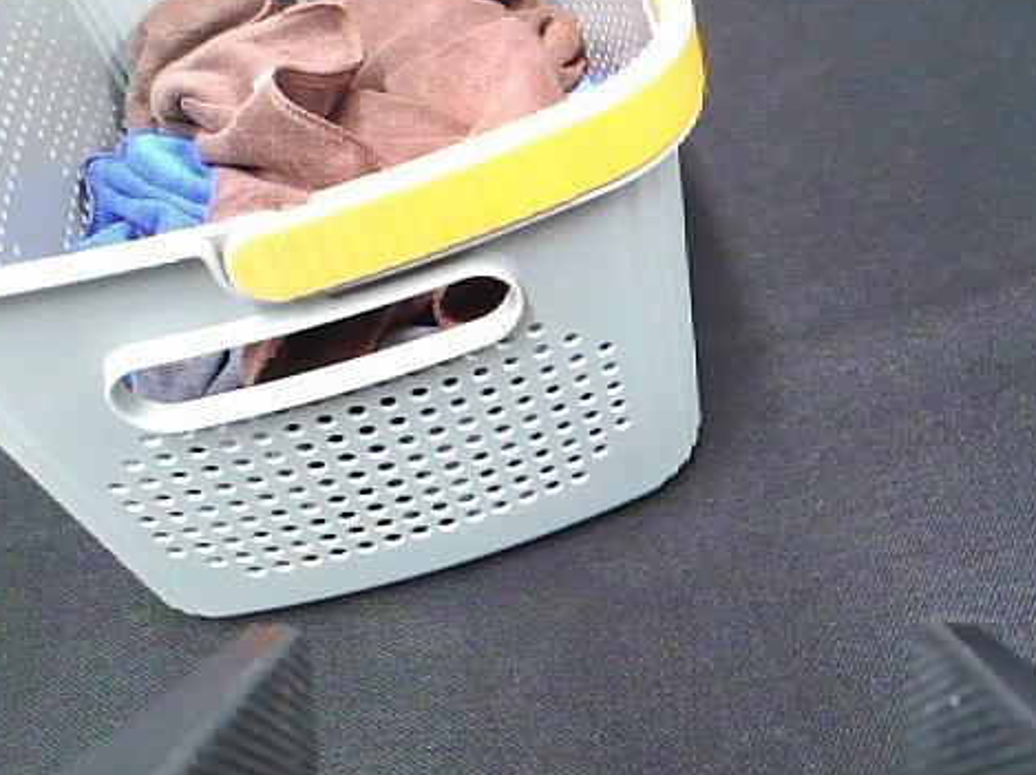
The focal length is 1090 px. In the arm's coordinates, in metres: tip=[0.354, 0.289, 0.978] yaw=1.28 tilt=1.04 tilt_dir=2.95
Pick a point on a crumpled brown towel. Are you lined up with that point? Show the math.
Crumpled brown towel: pixel (343, 67)
Where the gripper would land if lowered vertically: below the picture
Gap right in the picture ≈ -0.134 m
Gap up in the picture ≈ 0.363 m
Picture right, in the arm's axes = (cos(yaw), sin(yaw)) = (cos(1.28), sin(1.28)) = (0.287, 0.958)
Picture up, in the arm's axes = (-sin(yaw), cos(yaw)) = (-0.958, 0.287)
Move = gap right * picture right + gap up * picture up = -0.134 * (0.287, 0.958) + 0.363 * (-0.958, 0.287) = (-0.386, -0.024) m
Goal = tip + move = (0.354, 0.289) + (-0.386, -0.024) = (-0.032, 0.265) m
Length of the move = sqrt((-0.386)^2 + (-0.024)^2) = 0.387 m
Lined up (within 0.02 m)? 0.387 >= 0.02, so no
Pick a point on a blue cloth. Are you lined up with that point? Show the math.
Blue cloth: pixel (138, 179)
Where the gripper would land if lowered vertically: below the picture
Gap right in the picture ≈ -0.231 m
Gap up in the picture ≈ 0.332 m
Picture right, in the arm's axes = (cos(yaw), sin(yaw)) = (cos(1.28), sin(1.28)) = (0.287, 0.958)
Picture up, in the arm's axes = (-sin(yaw), cos(yaw)) = (-0.958, 0.287)
Move = gap right * picture right + gap up * picture up = -0.231 * (0.287, 0.958) + 0.332 * (-0.958, 0.287) = (-0.384, -0.126) m
Goal = tip + move = (0.354, 0.289) + (-0.384, -0.126) = (-0.030, 0.163) m
Length of the move = sqrt((-0.384)^2 + (-0.126)^2) = 0.404 m
Lined up (within 0.02 m)? 0.404 >= 0.02, so no
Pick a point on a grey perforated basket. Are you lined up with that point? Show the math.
Grey perforated basket: pixel (409, 451)
Where the gripper would land if lowered vertically: below the picture
Gap right in the picture ≈ -0.090 m
Gap up in the picture ≈ 0.168 m
Picture right, in the arm's axes = (cos(yaw), sin(yaw)) = (cos(1.28), sin(1.28)) = (0.287, 0.958)
Picture up, in the arm's axes = (-sin(yaw), cos(yaw)) = (-0.958, 0.287)
Move = gap right * picture right + gap up * picture up = -0.090 * (0.287, 0.958) + 0.168 * (-0.958, 0.287) = (-0.187, -0.038) m
Goal = tip + move = (0.354, 0.289) + (-0.187, -0.038) = (0.167, 0.251) m
Length of the move = sqrt((-0.187)^2 + (-0.038)^2) = 0.191 m
Lined up (within 0.02 m)? 0.191 >= 0.02, so no
